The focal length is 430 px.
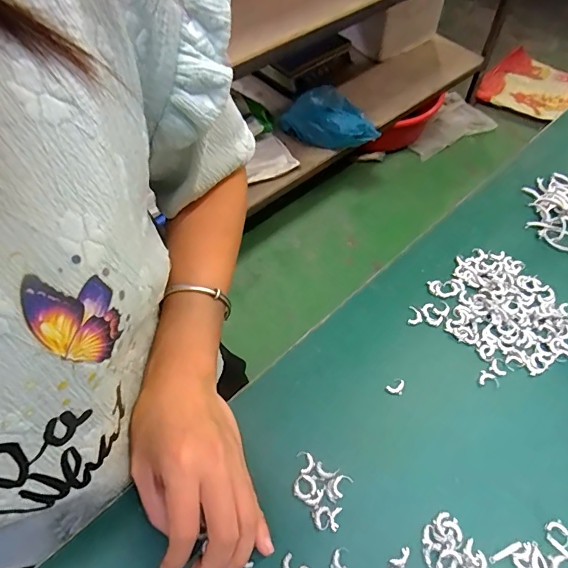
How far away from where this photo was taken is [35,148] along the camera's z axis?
0.561 feet

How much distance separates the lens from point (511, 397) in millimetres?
326

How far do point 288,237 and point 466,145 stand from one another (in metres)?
0.801

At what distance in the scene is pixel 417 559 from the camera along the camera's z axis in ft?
0.877

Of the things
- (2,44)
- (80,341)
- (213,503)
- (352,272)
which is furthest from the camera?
(352,272)

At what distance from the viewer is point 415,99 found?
4.335ft

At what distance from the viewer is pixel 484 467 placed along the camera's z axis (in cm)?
29.9

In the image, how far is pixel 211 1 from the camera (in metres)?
0.230

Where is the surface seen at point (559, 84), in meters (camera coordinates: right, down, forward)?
(1.025, -0.743, 1.589)

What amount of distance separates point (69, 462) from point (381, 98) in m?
1.409

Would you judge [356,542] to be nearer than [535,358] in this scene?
Yes

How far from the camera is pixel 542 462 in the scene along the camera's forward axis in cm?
30.0

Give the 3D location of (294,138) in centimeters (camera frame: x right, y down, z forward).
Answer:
(3.1, -43.1, 126.9)

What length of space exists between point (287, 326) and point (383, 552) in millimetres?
898

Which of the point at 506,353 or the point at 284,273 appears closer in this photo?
the point at 506,353

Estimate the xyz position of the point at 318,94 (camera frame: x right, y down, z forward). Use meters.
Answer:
(0.098, -0.537, 1.209)

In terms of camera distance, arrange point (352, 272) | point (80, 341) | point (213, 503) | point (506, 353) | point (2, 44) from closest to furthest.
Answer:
point (2, 44), point (80, 341), point (213, 503), point (506, 353), point (352, 272)

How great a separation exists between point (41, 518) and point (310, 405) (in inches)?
7.58

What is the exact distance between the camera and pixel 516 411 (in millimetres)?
321

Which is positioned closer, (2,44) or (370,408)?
(2,44)

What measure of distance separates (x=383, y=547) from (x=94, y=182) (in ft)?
0.888

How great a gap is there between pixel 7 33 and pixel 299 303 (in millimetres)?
1037

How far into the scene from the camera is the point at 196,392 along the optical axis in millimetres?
297
